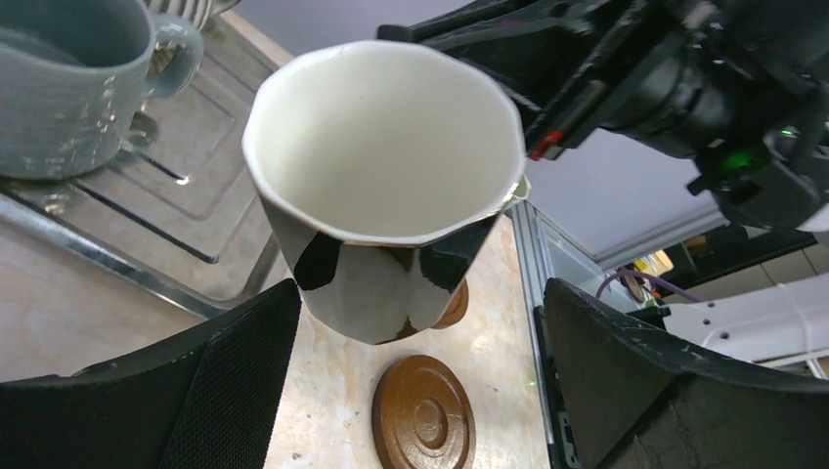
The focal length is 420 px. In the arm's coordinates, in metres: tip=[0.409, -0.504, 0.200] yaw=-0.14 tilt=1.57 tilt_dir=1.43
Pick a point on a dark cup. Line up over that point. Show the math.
Dark cup: pixel (76, 44)
Where the gripper would land: (229, 410)
Error right in the image ≈ -0.160 m
Error up in the image ≈ 0.159 m
Image right, in the arm's axes = (cos(yaw), sin(yaw)) = (cos(-0.14), sin(-0.14)) = (0.990, -0.140)
Image up, in the arm's axes = (-sin(yaw), cos(yaw)) = (0.140, 0.990)
Move = error right × image right + error up × image up = -0.160 × (0.990, -0.140) + 0.159 × (0.140, 0.990) = (-0.136, 0.180) m
Goal = tip + move = (0.409, -0.504) + (-0.136, 0.180) = (0.273, -0.324) m
Distance to move = √((-0.136)² + 0.180²) = 0.226 m
Lined up to begin with (within 0.02 m)? 0.226 ≥ 0.02, so no
